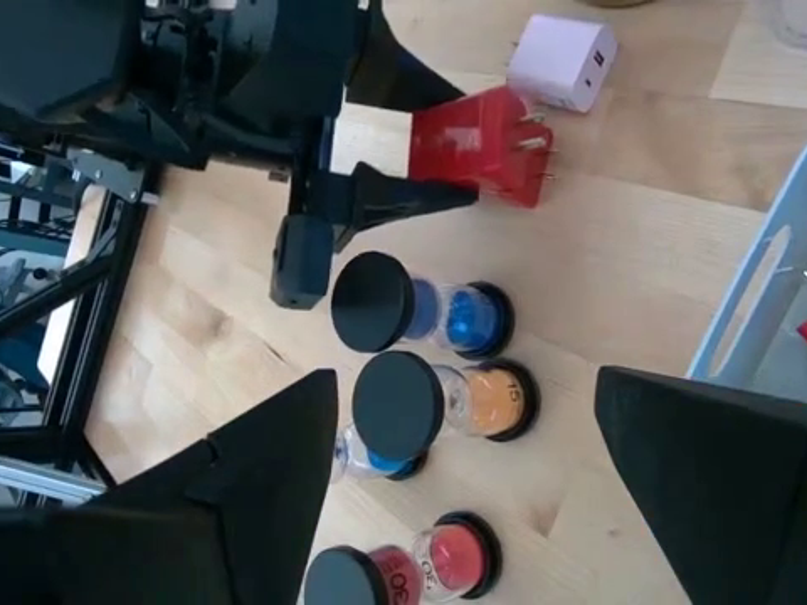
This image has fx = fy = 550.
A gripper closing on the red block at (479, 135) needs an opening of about 5 cm.
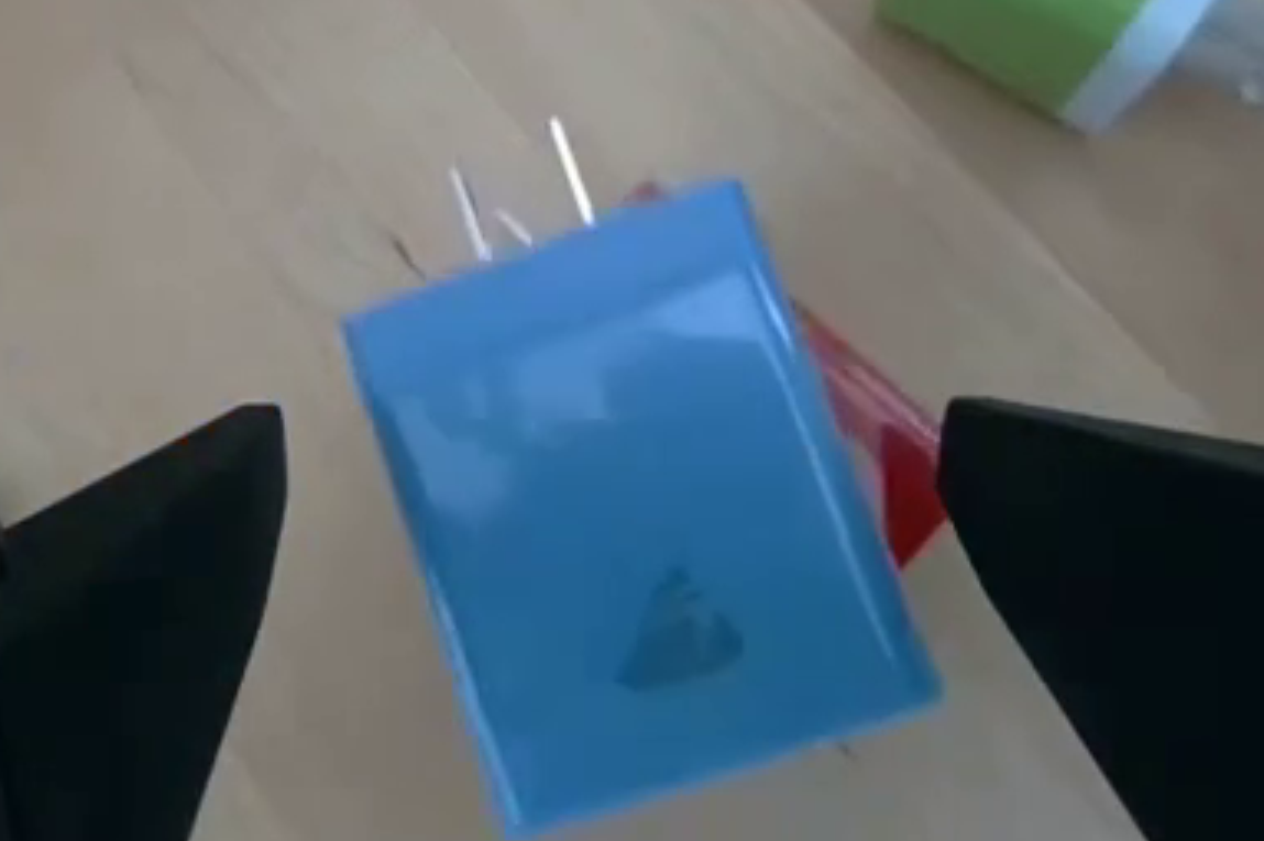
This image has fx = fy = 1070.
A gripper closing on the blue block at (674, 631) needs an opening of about 4 cm.
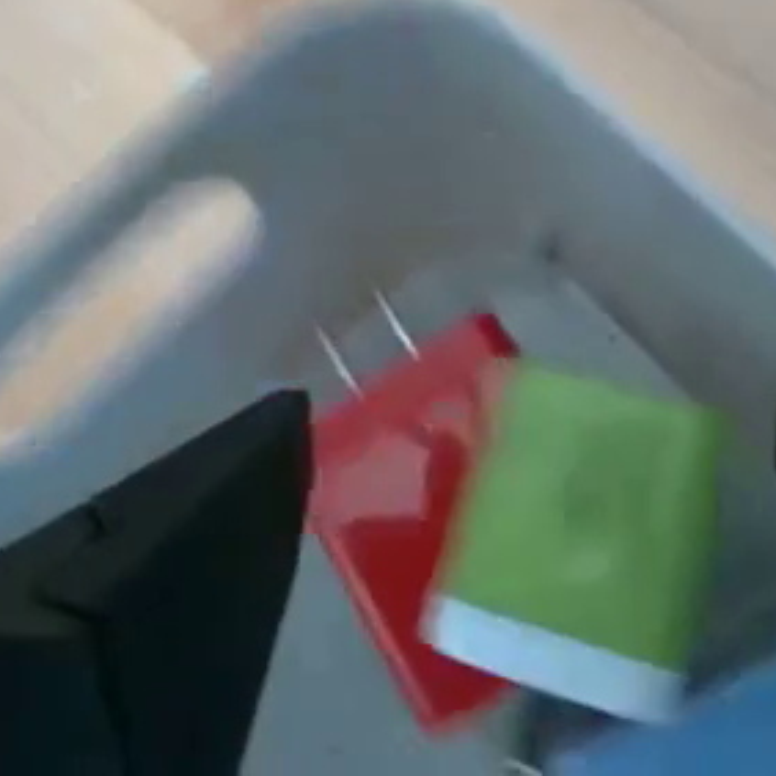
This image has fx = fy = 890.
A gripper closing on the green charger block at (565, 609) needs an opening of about 3 cm.
